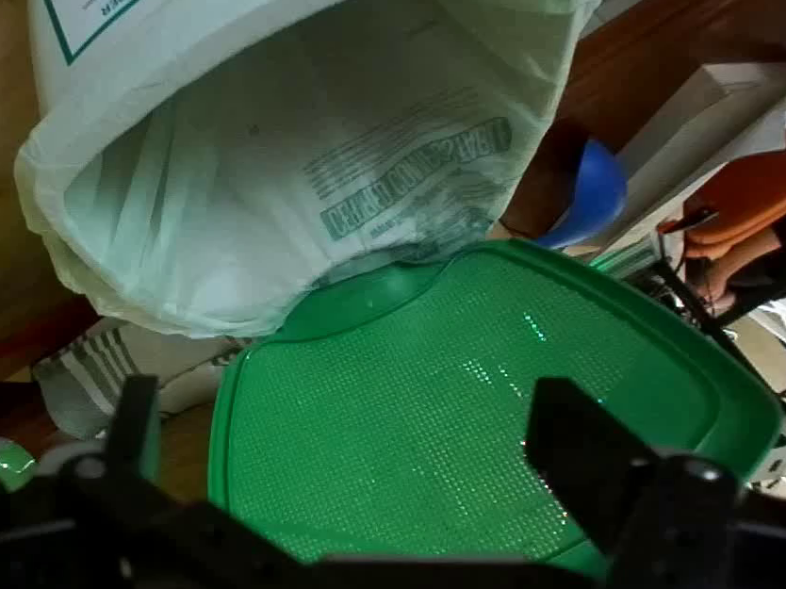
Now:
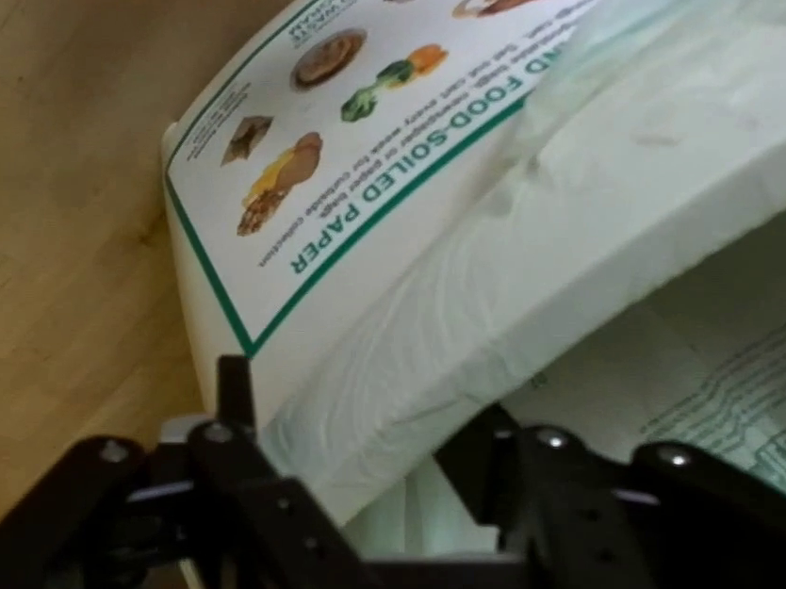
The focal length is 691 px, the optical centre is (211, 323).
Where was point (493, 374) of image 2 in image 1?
[183, 70]
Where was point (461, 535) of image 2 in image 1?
[190, 214]
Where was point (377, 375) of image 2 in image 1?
[125, 70]
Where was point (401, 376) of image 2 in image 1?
[136, 71]
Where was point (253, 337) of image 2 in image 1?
[71, 55]
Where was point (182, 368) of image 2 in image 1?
[30, 112]
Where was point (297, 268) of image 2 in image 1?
[101, 16]
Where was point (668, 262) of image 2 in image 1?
[258, 31]
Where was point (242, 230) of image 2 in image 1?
out of view
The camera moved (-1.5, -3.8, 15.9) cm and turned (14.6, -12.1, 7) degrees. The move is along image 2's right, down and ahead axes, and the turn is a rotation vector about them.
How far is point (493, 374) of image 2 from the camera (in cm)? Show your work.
Same point in image 1: (183, 70)
Lens distortion: small
Without the rotation = (183, 70) rotated by (-14.6, 12.1, -7) degrees = (309, 251)
Disparity in x = 309 - 493 = -184 px
Pixels from centre = 309 - 211 = 98 px
Depth = (focal length * move right - pixels from centre * move ahead) / disparity = (691 * (-1.5) - 98 * 15.9) / (-184) = (-1036.5 - 1558.2) / (-184) = -2594.7 / (-184) = 14.1 cm
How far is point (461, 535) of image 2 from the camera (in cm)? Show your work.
Same point in image 1: (190, 214)
Lens distortion: small
Without the rotation = (190, 214) rotated by (-14.6, 12.1, -7) degrees = (335, 385)
Disparity in y = 385 - 535 = -150 px
Pixels from centre = 385 - 323 = 62 px
Depth = (focal length * move down - pixels from centre * move ahead) / disparity = (691 * (-3.8) - 62 * 15.9) / (-150) = (-2625.8 - 985.8) / (-150) = -3611.6 / (-150) = 24.1 cm
